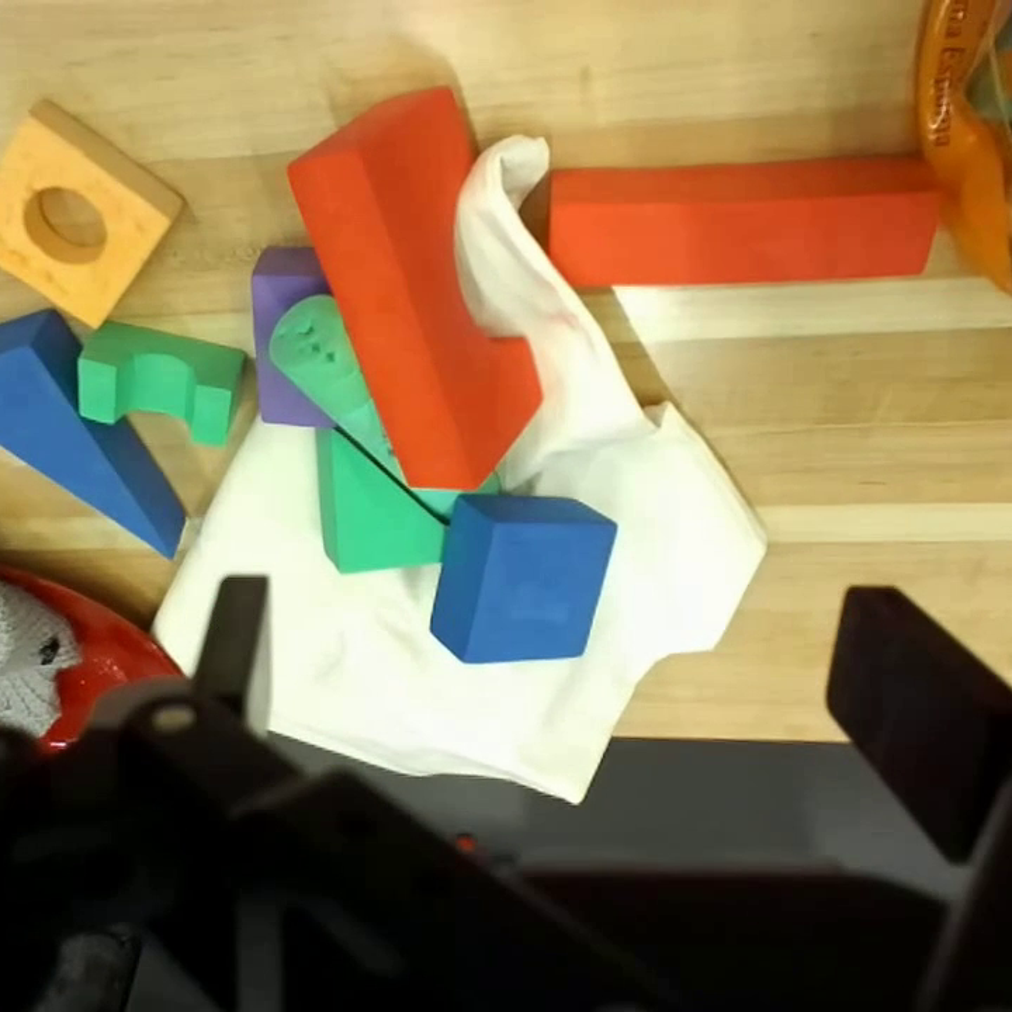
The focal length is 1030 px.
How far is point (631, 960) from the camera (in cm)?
8.1
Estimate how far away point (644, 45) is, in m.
0.41
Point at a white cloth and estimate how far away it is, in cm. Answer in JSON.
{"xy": [381, 697], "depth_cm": 60.6}
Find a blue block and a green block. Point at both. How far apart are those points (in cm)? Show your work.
Blue block: at (524, 557), depth ≈ 49.0 cm
Green block: at (149, 370), depth ≈ 52.2 cm
Offset in the image plane ≈ 20.7 cm
Depth offset = 52.2 − 49.0 = 3.2 cm
Total distance = √(offset in the image plane² + depth offset²) = √(20.7² + 3.2²) = 20.9 cm
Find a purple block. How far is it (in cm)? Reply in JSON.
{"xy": [287, 271], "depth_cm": 46.2}
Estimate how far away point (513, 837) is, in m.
2.67
